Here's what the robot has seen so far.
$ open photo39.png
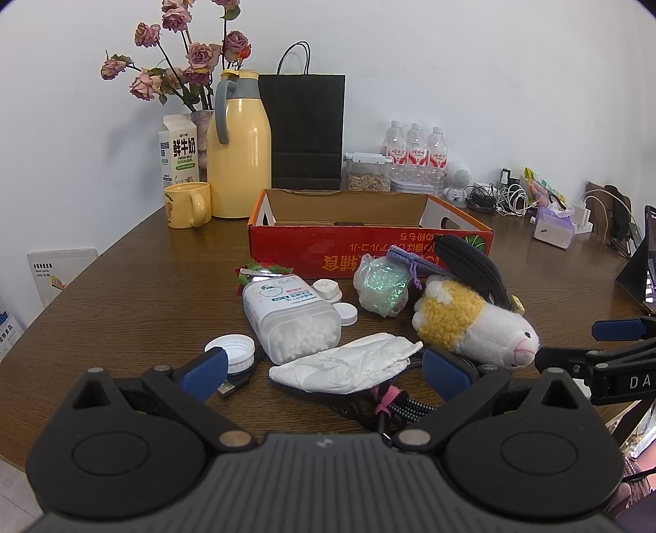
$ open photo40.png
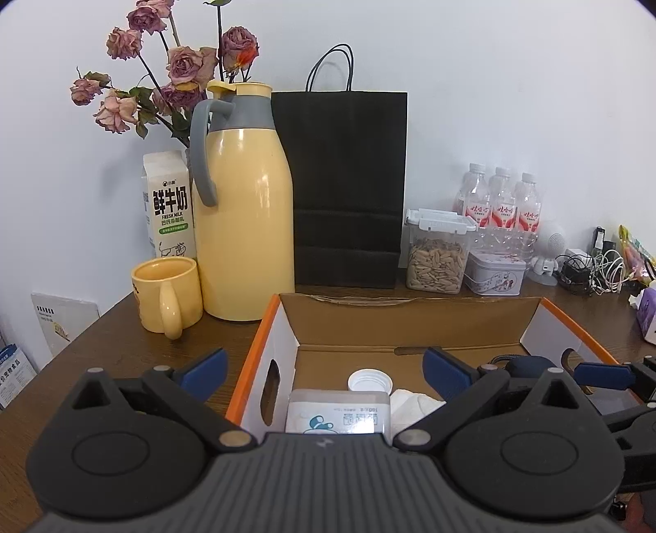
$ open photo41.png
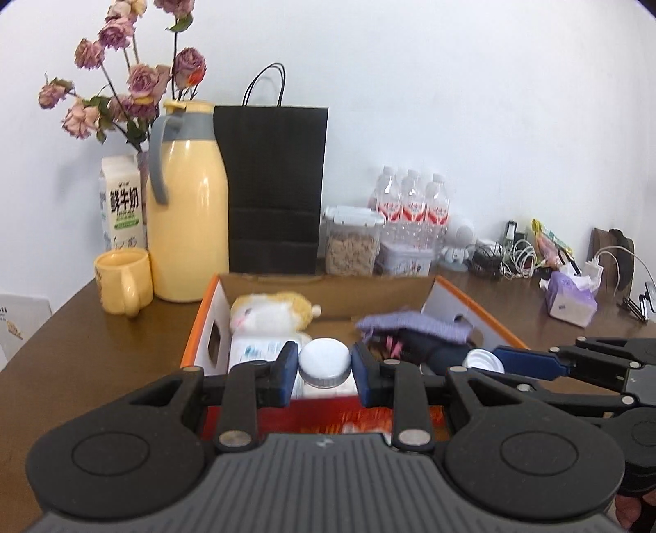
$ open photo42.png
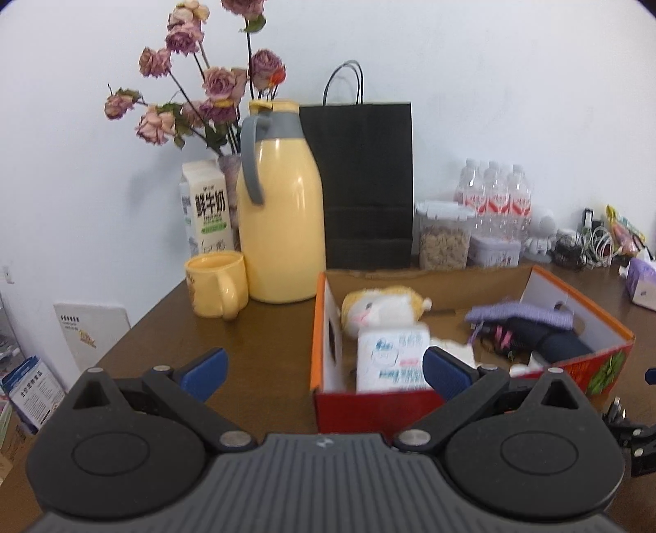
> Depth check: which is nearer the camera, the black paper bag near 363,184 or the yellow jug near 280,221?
That's the yellow jug.
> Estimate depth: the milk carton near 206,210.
51.5 cm or so.
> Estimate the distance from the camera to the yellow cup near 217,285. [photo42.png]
It's roughly 39.8 cm from the lens.
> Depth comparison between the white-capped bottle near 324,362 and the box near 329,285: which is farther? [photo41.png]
Probably the box.
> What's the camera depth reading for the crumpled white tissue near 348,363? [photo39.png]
Somewhere near 20.6 cm.
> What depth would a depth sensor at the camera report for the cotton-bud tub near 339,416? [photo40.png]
Around 16.3 cm.
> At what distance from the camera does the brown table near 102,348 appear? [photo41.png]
The brown table near 102,348 sits about 30.9 cm away.
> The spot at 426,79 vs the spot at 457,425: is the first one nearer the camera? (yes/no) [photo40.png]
no
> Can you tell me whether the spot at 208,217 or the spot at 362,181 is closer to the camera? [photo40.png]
Going with the spot at 208,217.
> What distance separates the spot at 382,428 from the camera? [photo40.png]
Estimated at 15.9 cm.
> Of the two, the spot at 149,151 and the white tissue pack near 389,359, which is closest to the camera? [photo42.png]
The white tissue pack near 389,359.
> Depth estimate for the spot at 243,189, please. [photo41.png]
54.8 cm.
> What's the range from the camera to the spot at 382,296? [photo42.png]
Approximately 30.0 cm.
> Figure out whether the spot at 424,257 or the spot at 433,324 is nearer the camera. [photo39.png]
The spot at 433,324 is closest.
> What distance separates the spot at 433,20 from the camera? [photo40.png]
Close to 43.3 cm.
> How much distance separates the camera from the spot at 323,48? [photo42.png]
About 54.7 cm.
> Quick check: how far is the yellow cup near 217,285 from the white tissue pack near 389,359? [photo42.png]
Best guess: 26.4 cm.
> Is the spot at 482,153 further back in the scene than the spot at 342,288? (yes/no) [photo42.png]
yes
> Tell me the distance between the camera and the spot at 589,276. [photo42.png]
51.4 cm, roughly.
